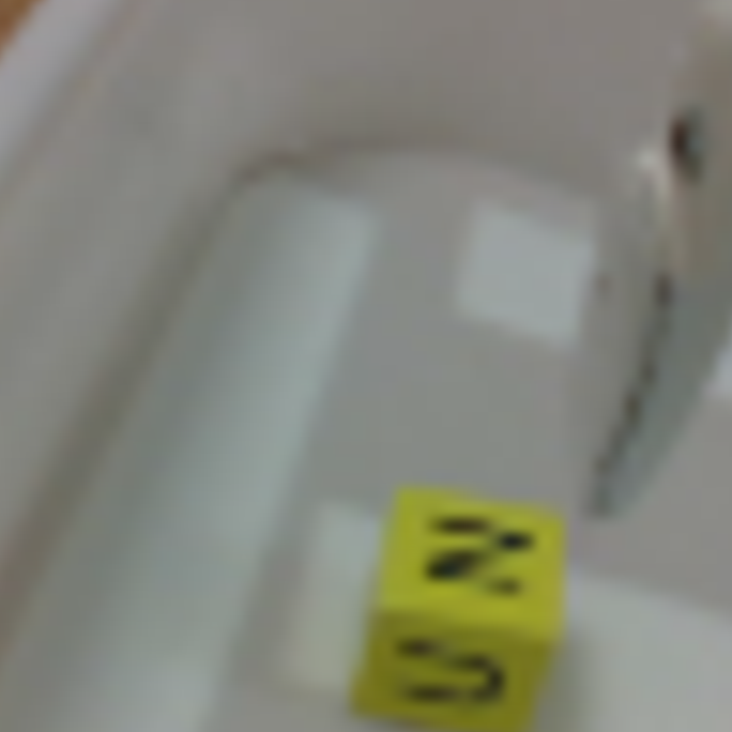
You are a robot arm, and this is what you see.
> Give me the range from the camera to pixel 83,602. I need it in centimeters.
32.8 cm
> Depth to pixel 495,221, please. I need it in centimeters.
45.4 cm
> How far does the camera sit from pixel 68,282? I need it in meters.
0.328 m
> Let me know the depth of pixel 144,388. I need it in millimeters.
376 mm
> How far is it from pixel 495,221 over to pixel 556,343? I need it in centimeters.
4.9 cm
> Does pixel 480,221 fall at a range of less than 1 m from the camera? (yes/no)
yes
